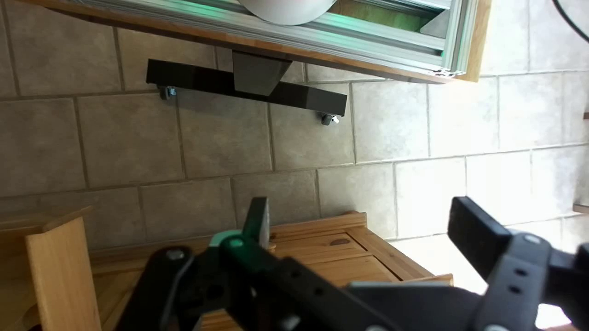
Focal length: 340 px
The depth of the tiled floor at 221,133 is 1.2 m.
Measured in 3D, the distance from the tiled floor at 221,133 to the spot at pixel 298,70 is 0.4 m.
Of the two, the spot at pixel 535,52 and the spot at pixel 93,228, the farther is the spot at pixel 535,52.
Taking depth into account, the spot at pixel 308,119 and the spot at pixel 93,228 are 0.8 m apart.
